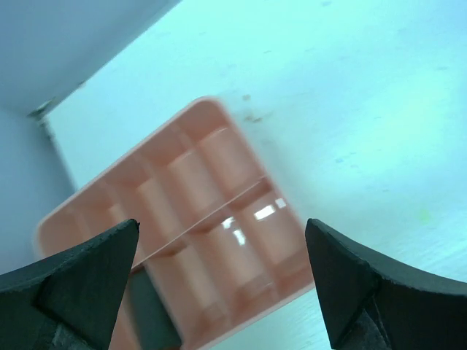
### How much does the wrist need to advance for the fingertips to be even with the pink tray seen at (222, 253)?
around 9.5 cm

